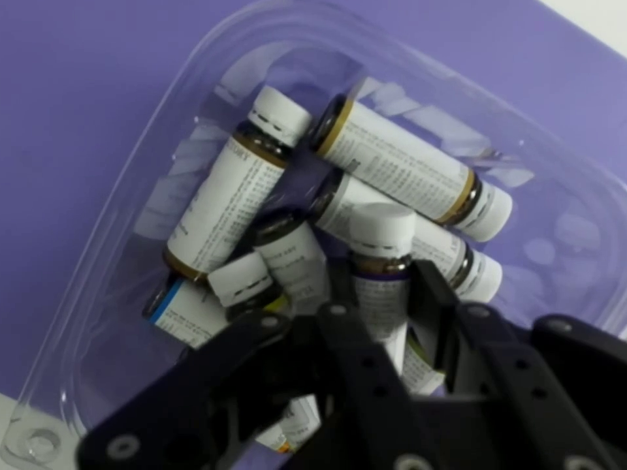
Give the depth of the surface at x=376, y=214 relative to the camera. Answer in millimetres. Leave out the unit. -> 158
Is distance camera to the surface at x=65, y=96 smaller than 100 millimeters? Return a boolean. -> False
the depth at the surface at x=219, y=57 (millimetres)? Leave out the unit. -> 183
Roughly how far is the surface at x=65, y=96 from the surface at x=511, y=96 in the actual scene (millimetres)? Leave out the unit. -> 175
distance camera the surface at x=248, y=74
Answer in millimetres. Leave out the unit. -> 185
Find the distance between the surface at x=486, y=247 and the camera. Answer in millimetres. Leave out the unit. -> 208
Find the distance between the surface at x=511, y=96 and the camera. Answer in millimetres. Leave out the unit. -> 191
